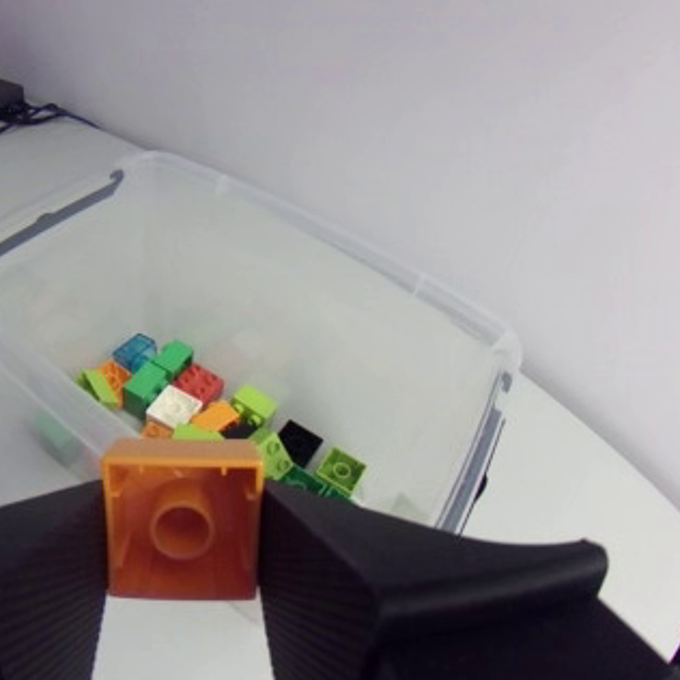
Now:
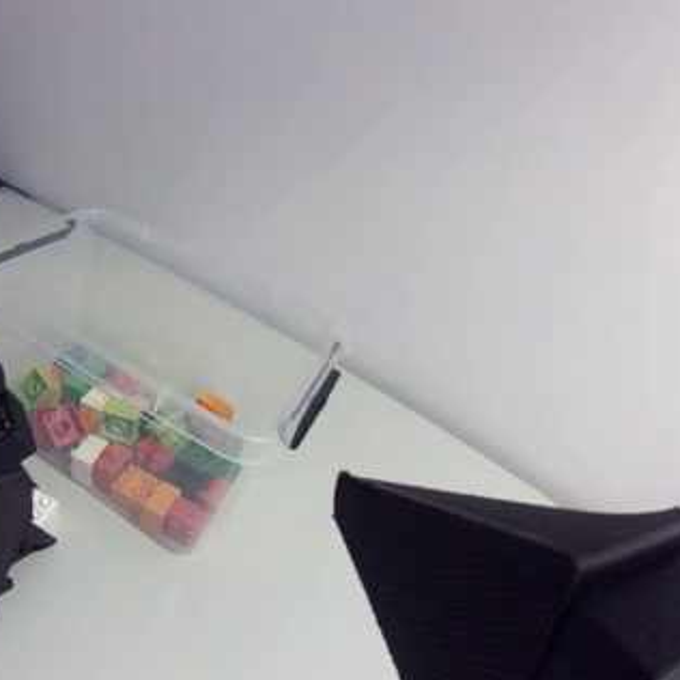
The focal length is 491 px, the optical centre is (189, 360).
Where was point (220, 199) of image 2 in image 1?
[322, 120]
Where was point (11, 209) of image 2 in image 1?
[72, 143]
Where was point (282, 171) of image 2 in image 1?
[401, 85]
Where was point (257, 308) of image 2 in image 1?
[386, 298]
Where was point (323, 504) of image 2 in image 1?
hidden
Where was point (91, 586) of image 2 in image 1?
[151, 666]
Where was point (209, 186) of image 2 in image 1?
[307, 104]
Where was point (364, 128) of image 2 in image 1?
[506, 34]
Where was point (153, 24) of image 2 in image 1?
out of view
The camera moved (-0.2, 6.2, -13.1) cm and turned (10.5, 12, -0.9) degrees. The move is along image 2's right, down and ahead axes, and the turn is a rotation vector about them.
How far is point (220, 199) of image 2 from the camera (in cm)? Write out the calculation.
Match in image 1: (322, 120)
Lens distortion: too large to triangulate
Depth by eye ≈ 68.3 cm
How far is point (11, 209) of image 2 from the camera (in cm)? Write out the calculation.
Match in image 1: (72, 143)
Lens distortion: too large to triangulate
Depth by eye ≈ 86.5 cm
